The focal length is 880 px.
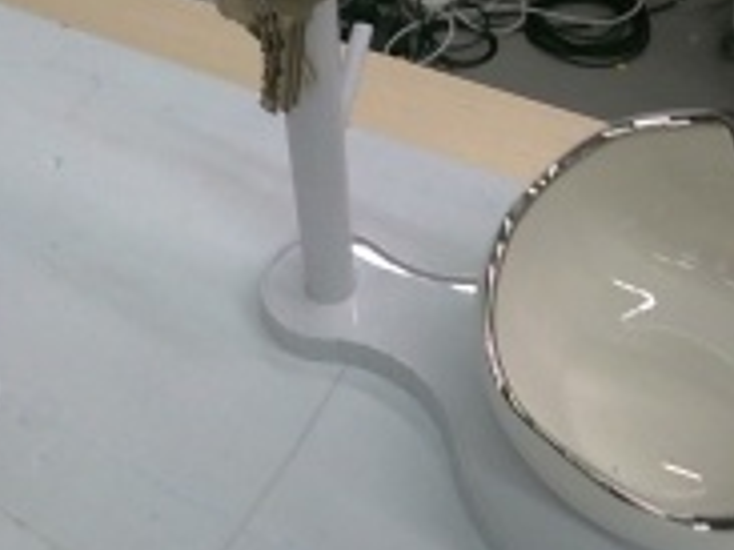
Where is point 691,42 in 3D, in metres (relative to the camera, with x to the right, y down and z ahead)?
(0.576, -0.417, 1.567)

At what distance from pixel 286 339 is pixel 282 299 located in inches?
0.66

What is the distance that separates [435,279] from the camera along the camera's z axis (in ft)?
1.198

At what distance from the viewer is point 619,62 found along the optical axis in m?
1.534

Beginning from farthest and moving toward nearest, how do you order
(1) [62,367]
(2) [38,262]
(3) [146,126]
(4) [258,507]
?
(3) [146,126] → (2) [38,262] → (1) [62,367] → (4) [258,507]

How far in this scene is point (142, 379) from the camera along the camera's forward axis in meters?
0.352

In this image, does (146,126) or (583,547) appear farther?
(146,126)

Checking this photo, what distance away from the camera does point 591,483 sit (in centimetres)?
24.9

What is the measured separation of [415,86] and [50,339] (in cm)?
24.8

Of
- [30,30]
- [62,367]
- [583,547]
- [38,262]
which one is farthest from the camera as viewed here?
[30,30]

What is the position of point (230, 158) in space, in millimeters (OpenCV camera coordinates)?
(-69, -59, 432)

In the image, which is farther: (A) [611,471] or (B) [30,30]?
(B) [30,30]

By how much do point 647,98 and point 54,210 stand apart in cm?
125.7

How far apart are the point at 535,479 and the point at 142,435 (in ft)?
0.481

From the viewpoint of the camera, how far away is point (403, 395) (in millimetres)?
345

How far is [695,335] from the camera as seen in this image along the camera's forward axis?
1.066 ft

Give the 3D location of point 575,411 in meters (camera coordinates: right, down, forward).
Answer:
(0.073, 0.048, 0.320)

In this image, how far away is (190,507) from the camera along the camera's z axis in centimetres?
31.8

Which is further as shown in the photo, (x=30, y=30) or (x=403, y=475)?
(x=30, y=30)

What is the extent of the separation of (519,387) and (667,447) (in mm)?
67

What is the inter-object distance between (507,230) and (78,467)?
182 mm

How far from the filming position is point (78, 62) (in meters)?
0.488

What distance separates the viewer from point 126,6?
54.8cm
